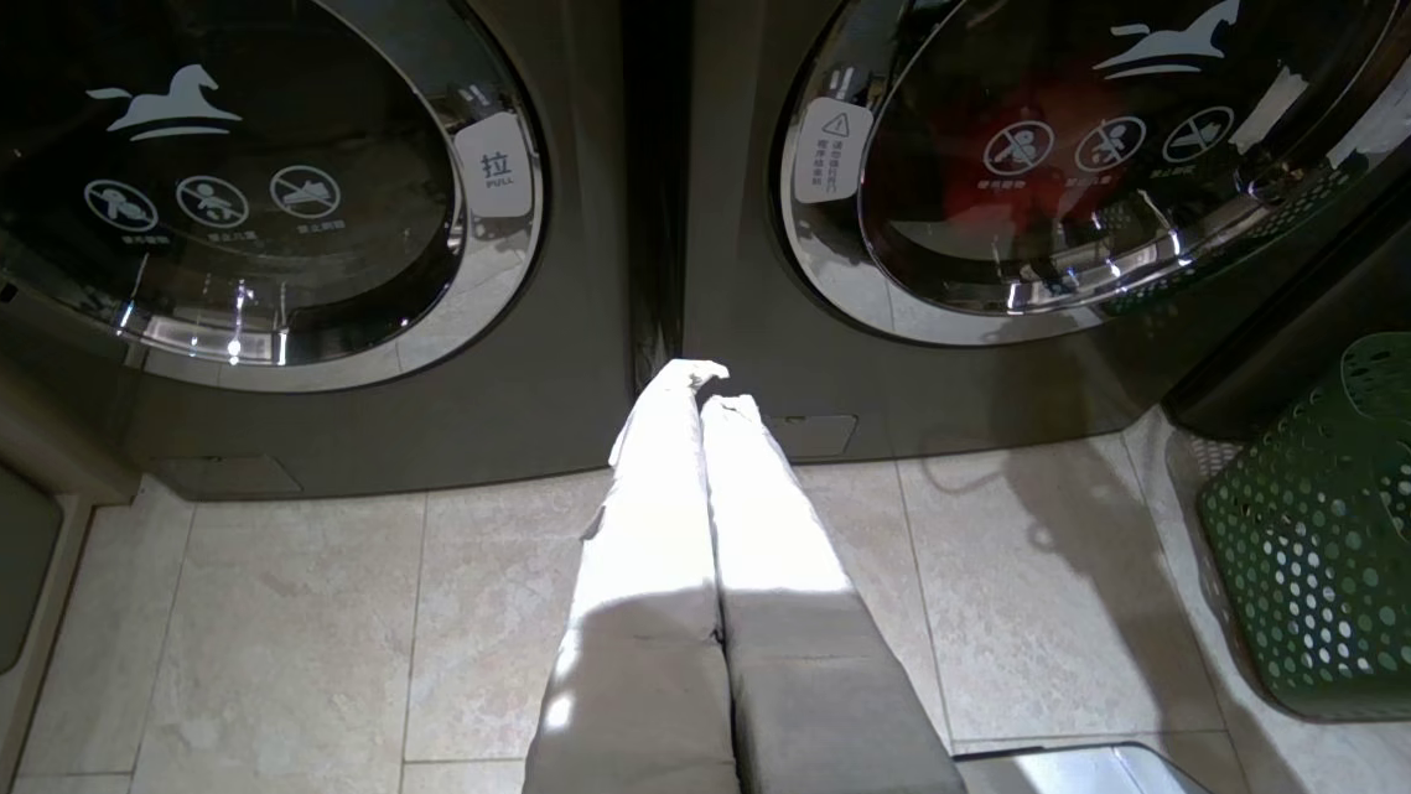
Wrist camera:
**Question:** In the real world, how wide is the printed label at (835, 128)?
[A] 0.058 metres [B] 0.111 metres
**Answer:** A

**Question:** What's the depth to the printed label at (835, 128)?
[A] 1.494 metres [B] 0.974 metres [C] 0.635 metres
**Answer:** C

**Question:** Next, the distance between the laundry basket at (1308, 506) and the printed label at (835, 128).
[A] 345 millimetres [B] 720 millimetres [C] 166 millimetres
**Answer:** B

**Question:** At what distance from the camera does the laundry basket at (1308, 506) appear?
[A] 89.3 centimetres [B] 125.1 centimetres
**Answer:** A

